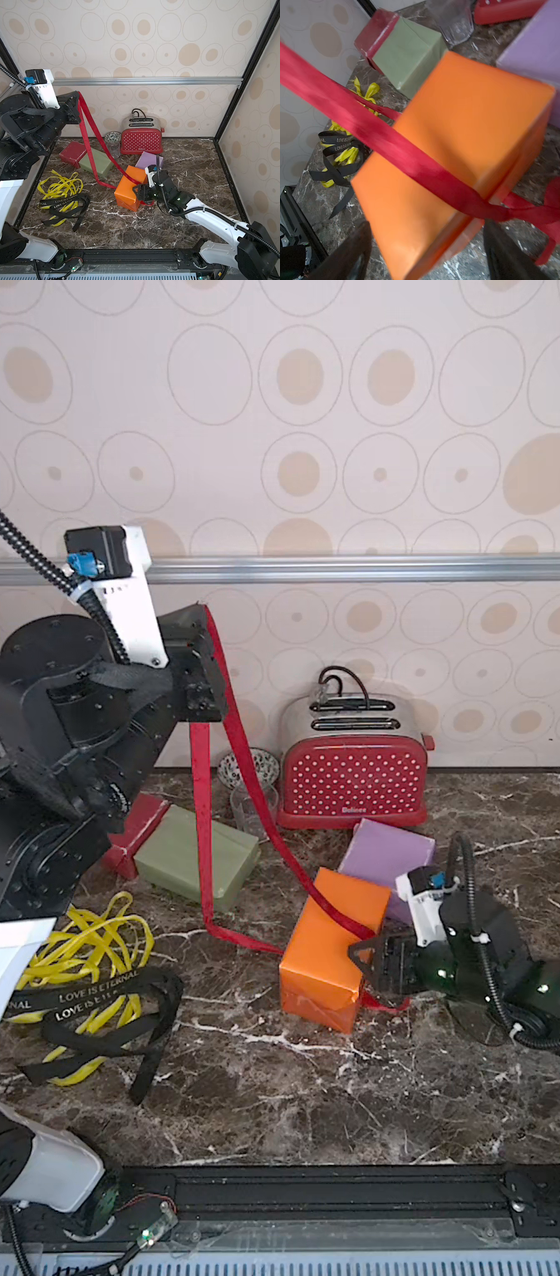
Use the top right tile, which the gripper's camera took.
Q: Tell me if the surface at (x=386, y=247) is nearer to the camera than 0.3 meters.
A: yes
Q: i need the depth for the surface at (x=297, y=166)
(Unit: m) Just the number.
A: 0.608
Q: the depth at the surface at (x=544, y=97)? (Unit: m) Just the number.
A: 0.103
Q: Depth reading at the surface at (x=519, y=245)? (Unit: m) Just the number.
A: 0.190
Q: Work out how far the surface at (x=418, y=28) is from the camera's viewpoint. (Unit: m) Just the number.
A: 0.344
Q: What is the distance between the surface at (x=519, y=245) and the surface at (x=418, y=28), measured point to point? (Unit: m) Just the number.
A: 0.403
Q: For this image, determine the depth of the surface at (x=348, y=48). (Unit: m) Just the number.
A: 0.656
